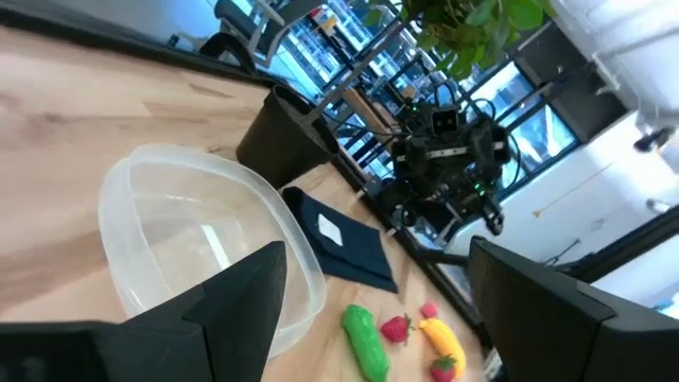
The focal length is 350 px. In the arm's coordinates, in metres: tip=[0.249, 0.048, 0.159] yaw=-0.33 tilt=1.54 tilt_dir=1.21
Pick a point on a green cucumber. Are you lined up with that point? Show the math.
Green cucumber: pixel (357, 319)
Where the gripper would land if lowered vertically: below the picture
Error right in the picture ≈ 0.164 m
Error up in the picture ≈ 0.205 m
Picture right, in the arm's axes = (cos(yaw), sin(yaw)) = (cos(-0.33), sin(-0.33)) = (0.946, -0.324)
Picture up, in the arm's axes = (-sin(yaw), cos(yaw)) = (0.324, 0.946)
Move = error right * picture right + error up * picture up = 0.164 * (0.946, -0.324) + 0.205 * (0.324, 0.946) = (0.222, 0.141) m
Target = tip + move = (0.249, 0.048) + (0.222, 0.141) = (0.471, 0.189) m
Length of the move = sqrt(0.222^2 + 0.141^2) = 0.263 m
Lined up (within 0.02 m)? 0.263 >= 0.02, so no
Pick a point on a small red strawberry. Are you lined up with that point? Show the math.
Small red strawberry: pixel (397, 328)
Where the gripper would land if lowered vertically: below the picture
Error right in the picture ≈ 0.243 m
Error up in the picture ≈ 0.250 m
Picture right, in the arm's axes = (cos(yaw), sin(yaw)) = (cos(-0.33), sin(-0.33)) = (0.946, -0.324)
Picture up, in the arm's axes = (-sin(yaw), cos(yaw)) = (0.324, 0.946)
Move = error right * picture right + error up * picture up = 0.243 * (0.946, -0.324) + 0.250 * (0.324, 0.946) = (0.311, 0.158) m
Target = tip + move = (0.249, 0.048) + (0.311, 0.158) = (0.560, 0.206) m
Length of the move = sqrt(0.311^2 + 0.158^2) = 0.349 m
Lined up (within 0.02 m)? 0.349 >= 0.02, so no
